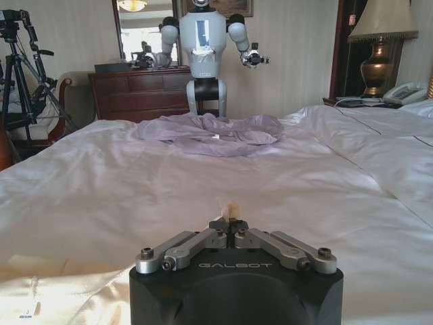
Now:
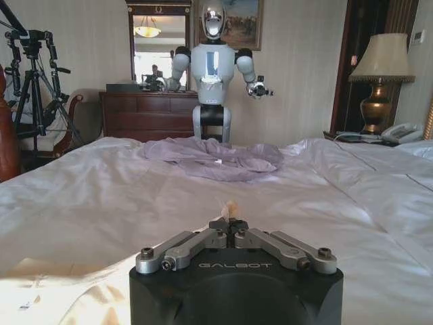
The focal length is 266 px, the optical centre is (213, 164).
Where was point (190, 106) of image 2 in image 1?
[183, 82]
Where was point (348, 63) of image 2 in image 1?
[346, 24]
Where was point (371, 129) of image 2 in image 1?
[373, 92]
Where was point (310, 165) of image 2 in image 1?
[311, 134]
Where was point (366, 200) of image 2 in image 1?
[372, 166]
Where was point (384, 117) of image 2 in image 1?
[386, 78]
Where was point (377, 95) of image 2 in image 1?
[378, 55]
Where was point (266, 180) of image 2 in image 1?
[266, 152]
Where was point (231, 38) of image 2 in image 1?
[220, 5]
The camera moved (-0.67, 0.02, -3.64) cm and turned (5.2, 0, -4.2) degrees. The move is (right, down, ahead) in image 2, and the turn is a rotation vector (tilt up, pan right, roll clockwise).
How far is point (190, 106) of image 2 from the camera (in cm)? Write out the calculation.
Match in image 1: (183, 82)
Lens distortion: small
Corrected for the turn = (183, 82) rotated by (-5.2, 0, 4.2) degrees = (189, 106)
Disparity in x = 189 − 190 = -1 px, too small to triangulate
Depth by eye ≈ 288.3 cm
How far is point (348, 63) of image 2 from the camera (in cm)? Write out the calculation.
Match in image 1: (346, 24)
Lens distortion: small
Corrected for the turn = (346, 24) rotated by (-5.2, 0, 4.2) degrees = (349, 63)
Disparity in x = 349 − 348 = 1 px, too small to triangulate
Depth by eye ≈ 305.7 cm
